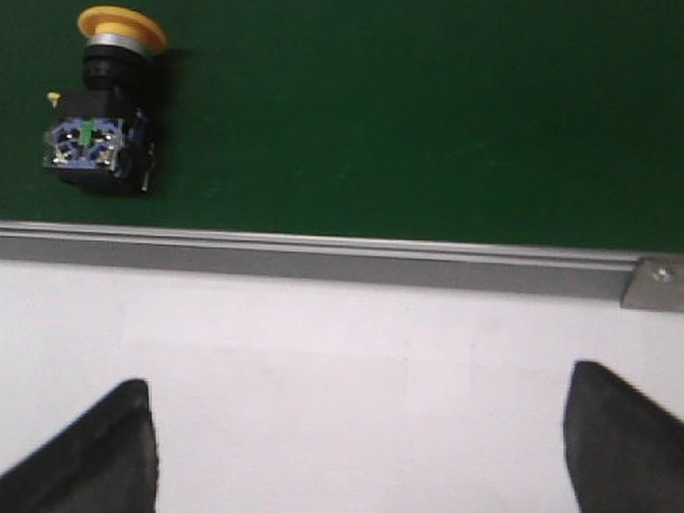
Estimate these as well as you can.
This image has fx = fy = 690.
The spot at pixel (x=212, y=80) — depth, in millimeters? 329 millimeters
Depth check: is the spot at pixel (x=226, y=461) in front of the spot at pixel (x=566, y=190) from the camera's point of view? no
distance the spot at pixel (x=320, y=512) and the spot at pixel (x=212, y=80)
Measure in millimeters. 209 millimeters
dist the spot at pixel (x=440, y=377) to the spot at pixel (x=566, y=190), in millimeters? 111 millimeters
